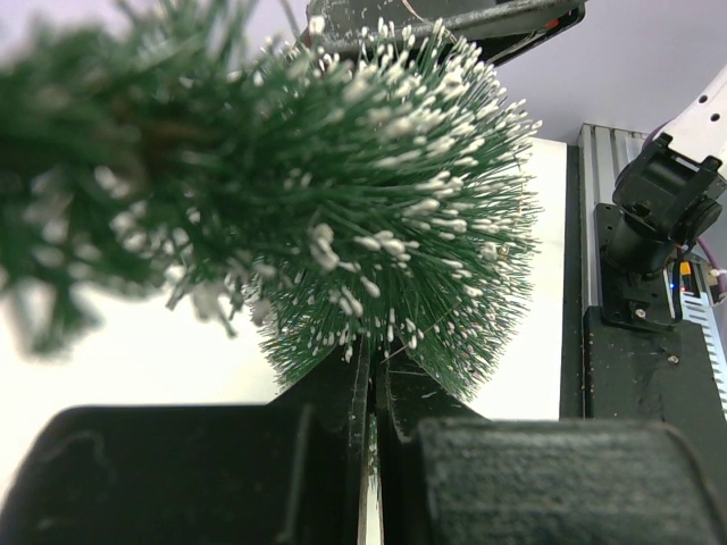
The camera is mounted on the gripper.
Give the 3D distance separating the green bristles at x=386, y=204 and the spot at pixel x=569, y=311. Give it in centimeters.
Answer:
45.5 centimeters
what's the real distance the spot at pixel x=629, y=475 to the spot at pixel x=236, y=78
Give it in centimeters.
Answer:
7.5 centimeters
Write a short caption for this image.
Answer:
White-tipped green bristles at a robot gripper
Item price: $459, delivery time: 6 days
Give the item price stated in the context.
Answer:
$459
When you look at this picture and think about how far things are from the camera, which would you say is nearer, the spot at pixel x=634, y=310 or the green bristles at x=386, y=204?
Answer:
the green bristles at x=386, y=204
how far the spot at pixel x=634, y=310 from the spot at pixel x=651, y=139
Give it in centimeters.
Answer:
17.4 centimeters
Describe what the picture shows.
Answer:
A close-up view from a gripper shows a bushy object with green, white-tipped bristles over a white surface, with part of a robot arm mounted on the right.
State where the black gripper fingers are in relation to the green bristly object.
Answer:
The black gripper fingers are just below the green bristly object in the view.
